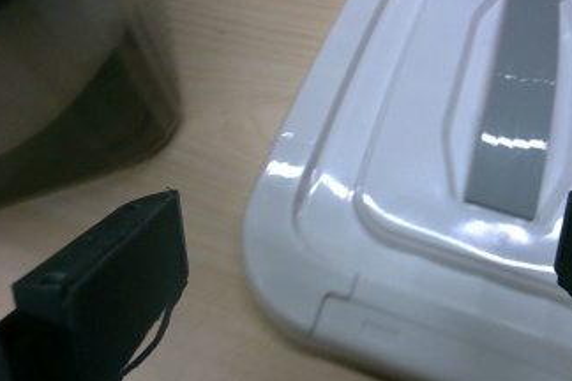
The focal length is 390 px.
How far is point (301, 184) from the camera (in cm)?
13.7
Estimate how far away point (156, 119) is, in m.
0.16
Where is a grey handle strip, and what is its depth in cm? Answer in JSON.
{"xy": [507, 166], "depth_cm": 15.2}
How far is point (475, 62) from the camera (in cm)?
17.3
